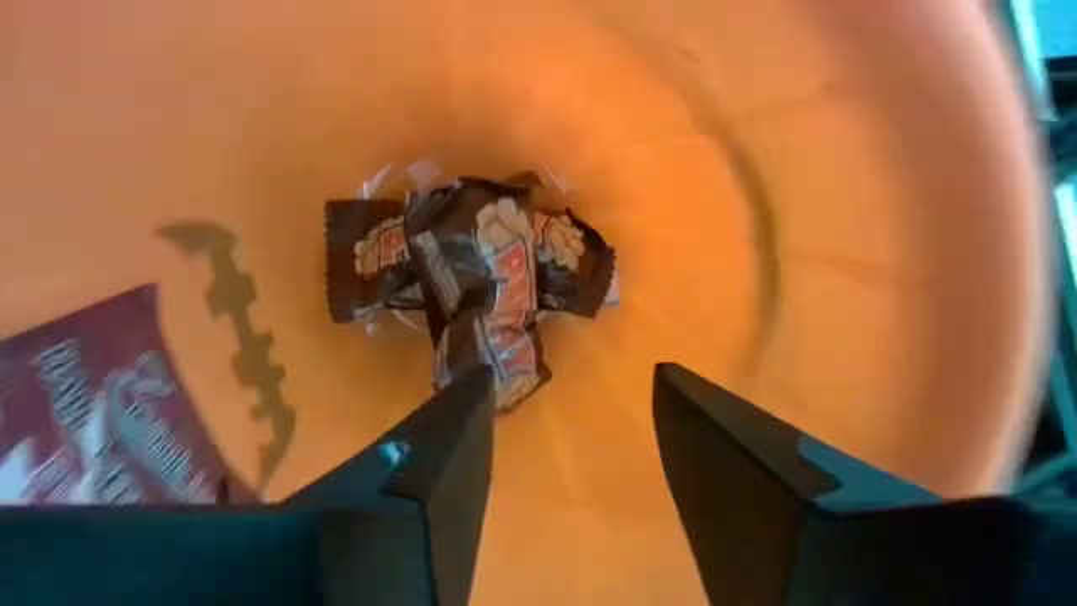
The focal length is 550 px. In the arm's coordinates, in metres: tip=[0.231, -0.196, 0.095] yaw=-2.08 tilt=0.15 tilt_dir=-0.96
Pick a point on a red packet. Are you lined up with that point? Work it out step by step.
Red packet: pixel (106, 443)
Spot straight below the gripper: (553, 302)
Offset right in the picture ≈ -0.090 m
Offset up in the picture ≈ -0.007 m
Picture right, in the arm's axes = (cos(yaw), sin(yaw)) = (cos(-2.08), sin(-2.08)) = (-0.487, -0.873)
Picture up, in the arm's axes = (-sin(yaw), cos(yaw)) = (0.873, -0.487)
Move = offset right · picture right + offset up · picture up = -0.090 · (-0.487, -0.873) + (-0.007) · (0.873, -0.487) = (0.038, 0.082) m
Goal = tip + move = (0.231, -0.196) + (0.038, 0.082) = (0.269, -0.114) m
Length of the move = √(0.038² + 0.082²) = 0.090 m
Lined up (within 0.02 m)? 0.090 ≥ 0.02, so no
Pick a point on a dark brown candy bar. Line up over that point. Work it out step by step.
Dark brown candy bar: pixel (574, 270)
Spot straight below the gripper: (553, 302)
Offset right in the picture ≈ 0.007 m
Offset up in the picture ≈ 0.011 m
Picture right, in the arm's axes = (cos(yaw), sin(yaw)) = (cos(-2.08), sin(-2.08)) = (-0.487, -0.873)
Picture up, in the arm's axes = (-sin(yaw), cos(yaw)) = (0.873, -0.487)
Move = offset right · picture right + offset up · picture up = 0.007 · (-0.487, -0.873) + 0.011 · (0.873, -0.487) = (0.006, -0.011) m
Goal = tip + move = (0.231, -0.196) + (0.006, -0.011) = (0.237, -0.207) m
Length of the move = √(0.006² + (-0.011)²) = 0.013 m
Already lined up (within 0.02 m)? 0.013 < 0.02, so yes
